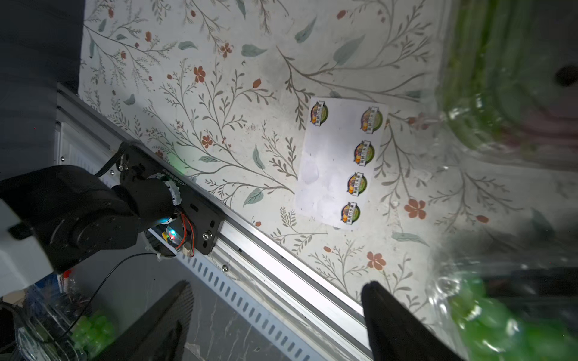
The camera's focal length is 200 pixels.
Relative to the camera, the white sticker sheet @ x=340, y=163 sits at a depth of 20.5 cm.
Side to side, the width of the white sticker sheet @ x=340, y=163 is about 7.5 cm.
